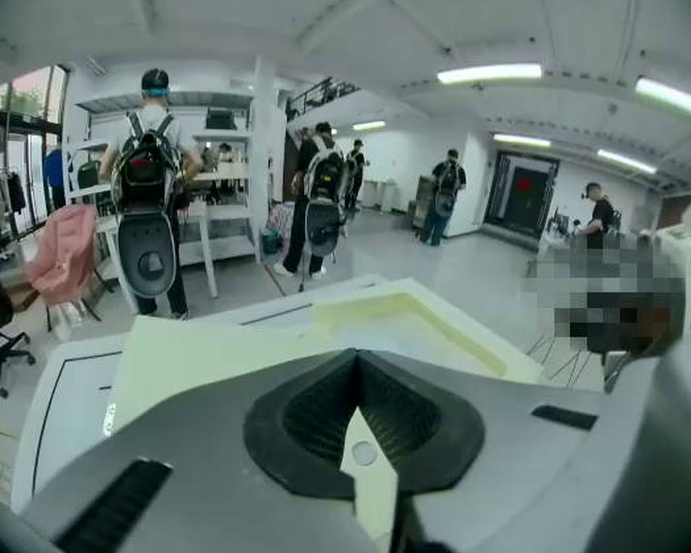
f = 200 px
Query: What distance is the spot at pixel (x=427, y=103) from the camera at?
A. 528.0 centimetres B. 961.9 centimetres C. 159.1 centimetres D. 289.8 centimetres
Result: D
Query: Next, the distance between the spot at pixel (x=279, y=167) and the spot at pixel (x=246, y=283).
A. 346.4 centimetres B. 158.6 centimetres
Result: A
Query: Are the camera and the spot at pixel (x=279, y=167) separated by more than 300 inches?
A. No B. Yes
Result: A
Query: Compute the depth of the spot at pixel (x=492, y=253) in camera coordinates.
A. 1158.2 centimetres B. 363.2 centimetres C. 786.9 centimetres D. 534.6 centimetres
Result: B
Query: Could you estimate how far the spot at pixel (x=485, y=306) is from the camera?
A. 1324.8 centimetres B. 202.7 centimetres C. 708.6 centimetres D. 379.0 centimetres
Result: B
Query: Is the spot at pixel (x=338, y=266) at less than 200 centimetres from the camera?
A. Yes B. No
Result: B
